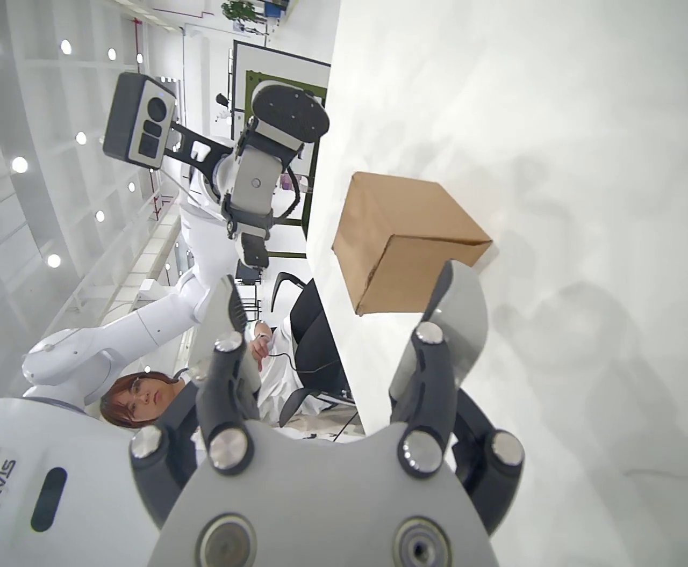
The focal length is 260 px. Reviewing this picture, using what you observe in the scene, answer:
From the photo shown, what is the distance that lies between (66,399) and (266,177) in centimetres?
50.9

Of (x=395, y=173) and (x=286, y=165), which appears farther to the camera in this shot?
(x=395, y=173)

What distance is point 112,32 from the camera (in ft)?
13.997

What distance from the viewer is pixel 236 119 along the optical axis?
1.382 m

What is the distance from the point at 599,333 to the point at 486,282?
0.238 feet

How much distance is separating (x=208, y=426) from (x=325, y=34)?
3.211 m

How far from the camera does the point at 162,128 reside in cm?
20.2

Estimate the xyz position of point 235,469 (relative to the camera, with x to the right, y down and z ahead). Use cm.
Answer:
(-2.1, 4.2, 5.1)

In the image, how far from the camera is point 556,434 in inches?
5.19

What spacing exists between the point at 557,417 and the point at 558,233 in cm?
10.4

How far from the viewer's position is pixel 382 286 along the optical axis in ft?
0.615

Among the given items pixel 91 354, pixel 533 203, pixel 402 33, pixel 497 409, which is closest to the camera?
pixel 533 203

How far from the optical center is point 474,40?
0.593ft

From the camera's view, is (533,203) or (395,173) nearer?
(533,203)

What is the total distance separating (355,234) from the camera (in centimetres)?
20.4

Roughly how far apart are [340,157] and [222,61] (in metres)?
6.771

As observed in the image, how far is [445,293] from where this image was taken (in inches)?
3.49

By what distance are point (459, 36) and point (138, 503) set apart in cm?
62.2

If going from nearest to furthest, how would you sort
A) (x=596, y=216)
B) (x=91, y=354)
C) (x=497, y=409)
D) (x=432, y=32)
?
(x=596, y=216) → (x=497, y=409) → (x=432, y=32) → (x=91, y=354)

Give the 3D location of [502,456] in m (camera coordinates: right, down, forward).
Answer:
(0.043, 0.049, 0.062)

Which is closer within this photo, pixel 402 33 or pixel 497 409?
pixel 497 409

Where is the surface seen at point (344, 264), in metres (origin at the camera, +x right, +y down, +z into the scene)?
(0.007, -0.004, 0.224)

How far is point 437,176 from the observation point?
227 mm
